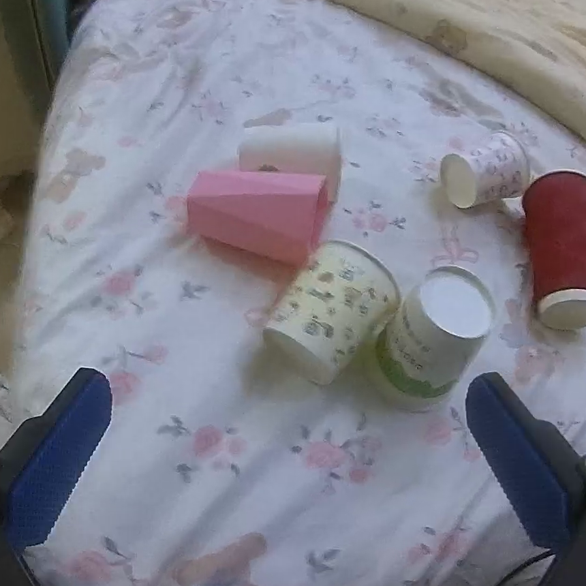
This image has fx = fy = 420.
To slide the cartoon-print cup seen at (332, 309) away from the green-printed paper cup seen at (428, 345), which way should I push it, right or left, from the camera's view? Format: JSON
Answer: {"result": "left"}
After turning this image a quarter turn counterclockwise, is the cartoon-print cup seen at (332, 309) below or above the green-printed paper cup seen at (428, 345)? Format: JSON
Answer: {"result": "below"}
